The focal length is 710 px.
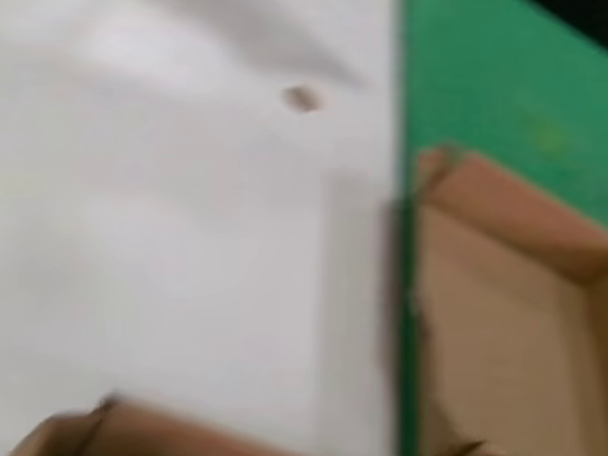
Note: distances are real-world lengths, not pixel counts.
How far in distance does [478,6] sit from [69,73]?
56.2 centimetres

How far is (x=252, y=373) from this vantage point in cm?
38.3

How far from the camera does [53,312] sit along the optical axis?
346 mm

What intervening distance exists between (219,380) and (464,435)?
13.0 cm

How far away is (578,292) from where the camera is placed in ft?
1.947

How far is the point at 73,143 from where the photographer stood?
421 millimetres

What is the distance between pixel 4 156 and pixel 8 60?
77 mm

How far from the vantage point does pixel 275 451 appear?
29.4 centimetres

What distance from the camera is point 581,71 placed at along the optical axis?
2.988ft

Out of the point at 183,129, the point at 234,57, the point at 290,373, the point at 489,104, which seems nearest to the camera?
the point at 290,373

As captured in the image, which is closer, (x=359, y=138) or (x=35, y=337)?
(x=35, y=337)

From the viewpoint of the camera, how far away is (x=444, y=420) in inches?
14.38

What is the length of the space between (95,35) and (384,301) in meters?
0.263

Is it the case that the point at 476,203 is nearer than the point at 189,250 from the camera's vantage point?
No

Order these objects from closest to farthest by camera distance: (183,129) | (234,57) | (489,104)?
(183,129), (234,57), (489,104)

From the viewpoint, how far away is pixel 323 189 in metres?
0.514

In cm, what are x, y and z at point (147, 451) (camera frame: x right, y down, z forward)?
(-6.5, 9.2, 28.5)

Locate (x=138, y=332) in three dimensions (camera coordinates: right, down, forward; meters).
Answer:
(-0.086, 0.054, 0.363)

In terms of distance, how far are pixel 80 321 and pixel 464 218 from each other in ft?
1.051

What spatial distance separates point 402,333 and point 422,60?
33.6 centimetres

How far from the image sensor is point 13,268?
35.0cm

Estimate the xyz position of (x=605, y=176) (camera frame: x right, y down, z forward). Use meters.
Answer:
(0.320, -0.054, 0.761)

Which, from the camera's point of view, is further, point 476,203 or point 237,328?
point 476,203
